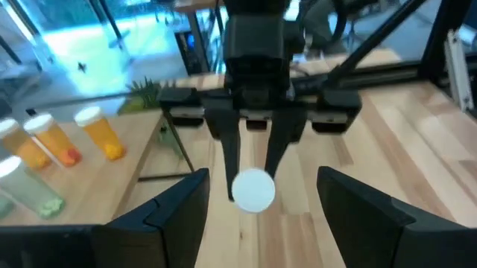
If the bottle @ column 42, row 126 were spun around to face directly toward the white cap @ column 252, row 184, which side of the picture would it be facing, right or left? Right
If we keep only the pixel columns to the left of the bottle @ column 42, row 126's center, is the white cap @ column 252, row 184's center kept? No
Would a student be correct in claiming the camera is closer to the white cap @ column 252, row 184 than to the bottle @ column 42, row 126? Yes
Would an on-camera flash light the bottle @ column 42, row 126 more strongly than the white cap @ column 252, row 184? No
